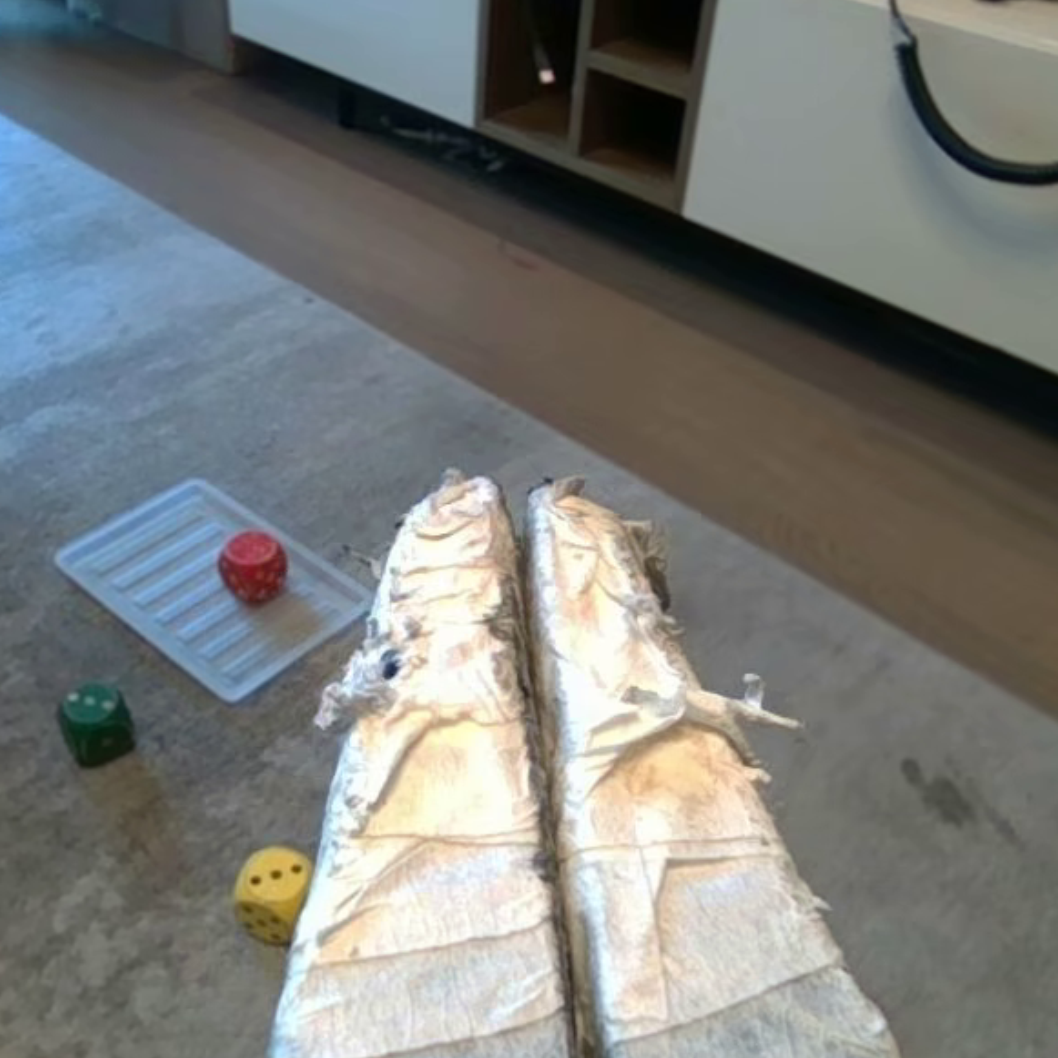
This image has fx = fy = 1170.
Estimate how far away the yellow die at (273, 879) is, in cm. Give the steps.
Physical size: about 6.5 cm
Endpoints: (254, 935), (285, 848)
Apparent size = sqrt((285 - 254)^2 + (935 - 848)^2) = 92 px
Depth = focal length * physical size / apparent size = 1170 * 6.5 / 92 = 82.7 cm
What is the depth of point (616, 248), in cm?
167.9
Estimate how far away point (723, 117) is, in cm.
138.9
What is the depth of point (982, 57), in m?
1.152
